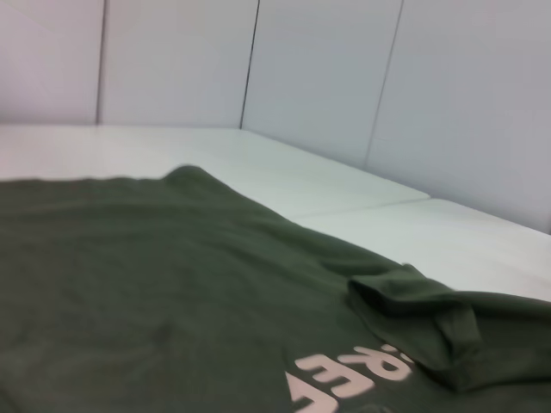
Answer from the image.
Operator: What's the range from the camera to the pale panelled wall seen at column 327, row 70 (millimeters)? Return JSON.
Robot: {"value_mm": 1202}
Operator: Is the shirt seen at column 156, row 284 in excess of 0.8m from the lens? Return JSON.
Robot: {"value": false}
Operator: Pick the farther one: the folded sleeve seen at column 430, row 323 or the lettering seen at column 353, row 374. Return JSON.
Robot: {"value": "folded sleeve"}
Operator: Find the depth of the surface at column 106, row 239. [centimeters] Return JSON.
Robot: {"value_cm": 55.0}
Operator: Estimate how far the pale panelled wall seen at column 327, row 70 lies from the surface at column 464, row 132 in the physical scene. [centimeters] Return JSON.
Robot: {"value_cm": 35.6}
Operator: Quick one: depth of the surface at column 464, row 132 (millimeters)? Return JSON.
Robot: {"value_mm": 1000}
